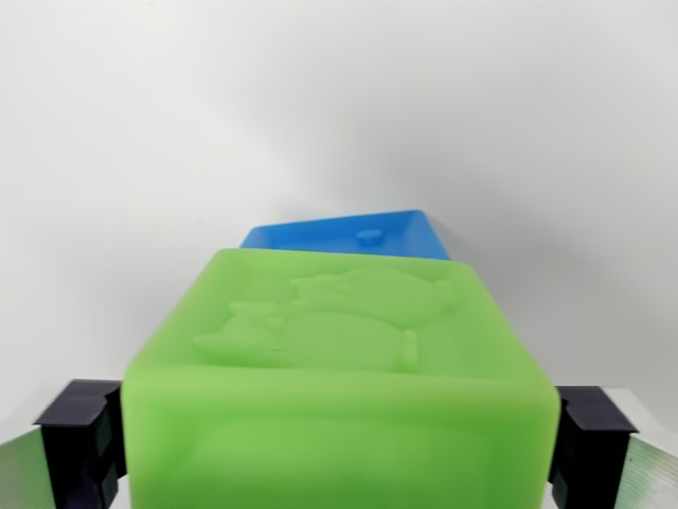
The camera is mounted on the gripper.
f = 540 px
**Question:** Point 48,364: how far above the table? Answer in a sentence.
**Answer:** Measured up from the table, point 48,364 is at 0.0 cm.

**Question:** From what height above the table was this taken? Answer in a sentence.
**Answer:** The lens's height over the table is 16.4 cm.

